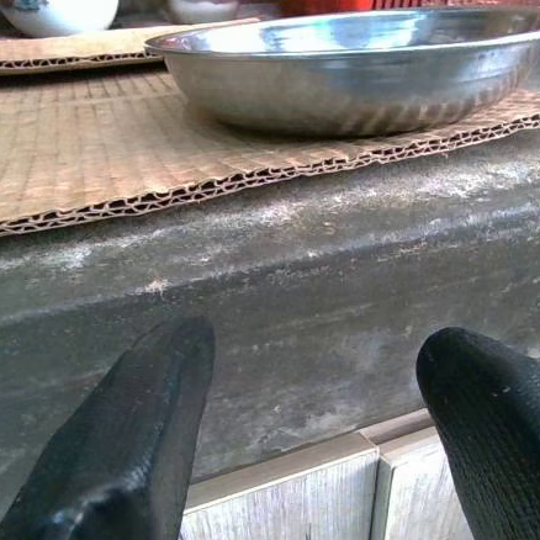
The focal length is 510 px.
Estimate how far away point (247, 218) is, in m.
0.146
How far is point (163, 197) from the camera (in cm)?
13.7
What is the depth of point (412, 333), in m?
0.161
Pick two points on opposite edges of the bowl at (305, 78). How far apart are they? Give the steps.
True span ~ 12.6 cm
Opposite edges: (180, 88), (536, 61)
Span in the image = sqrt((536 - 180)**2 + (88 - 61)**2) = 357 px
